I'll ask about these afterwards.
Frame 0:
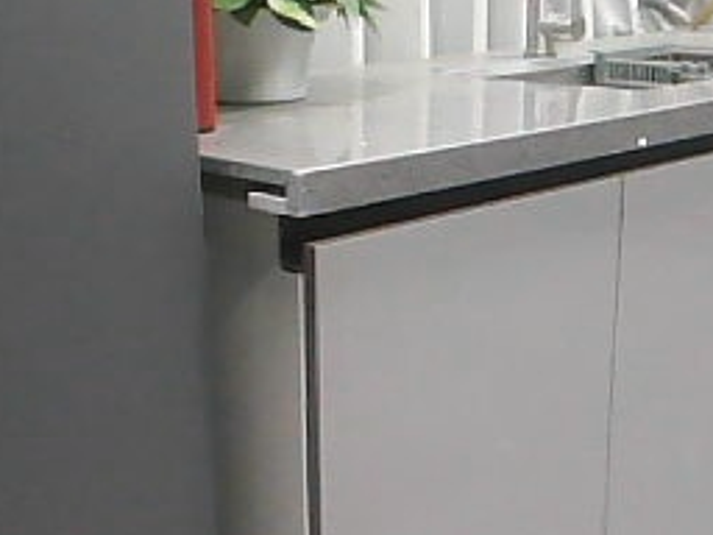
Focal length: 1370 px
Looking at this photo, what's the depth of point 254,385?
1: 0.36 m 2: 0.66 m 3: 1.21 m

3

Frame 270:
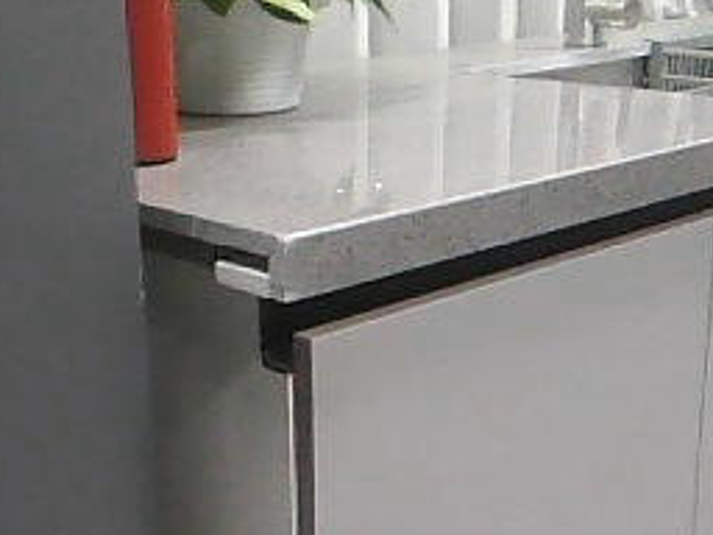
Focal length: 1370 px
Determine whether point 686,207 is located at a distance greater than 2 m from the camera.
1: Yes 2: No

2

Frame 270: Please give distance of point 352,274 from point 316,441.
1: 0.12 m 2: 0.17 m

1

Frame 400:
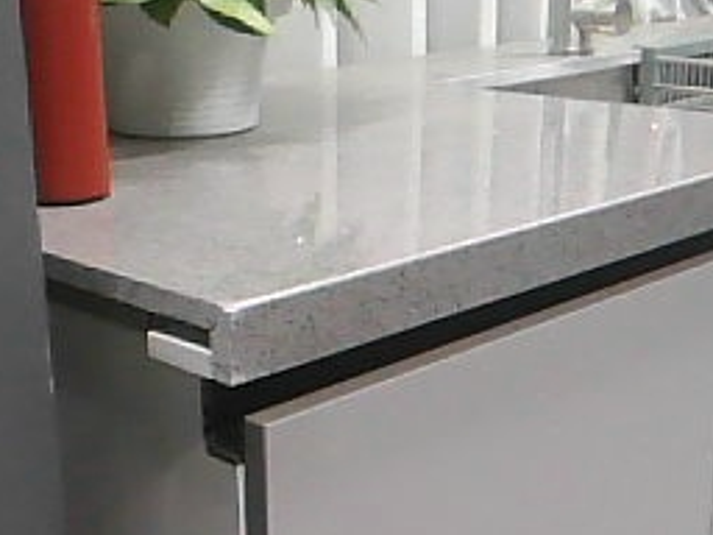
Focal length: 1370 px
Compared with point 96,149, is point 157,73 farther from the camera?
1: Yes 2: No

1

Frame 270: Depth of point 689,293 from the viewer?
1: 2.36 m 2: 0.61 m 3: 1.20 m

3

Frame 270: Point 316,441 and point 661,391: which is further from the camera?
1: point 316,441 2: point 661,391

2

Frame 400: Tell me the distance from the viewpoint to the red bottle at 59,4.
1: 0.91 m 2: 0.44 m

1

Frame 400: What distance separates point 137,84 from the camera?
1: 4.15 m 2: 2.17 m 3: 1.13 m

3

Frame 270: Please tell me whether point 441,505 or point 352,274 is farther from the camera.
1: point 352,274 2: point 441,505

2

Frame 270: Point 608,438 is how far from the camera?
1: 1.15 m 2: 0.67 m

1

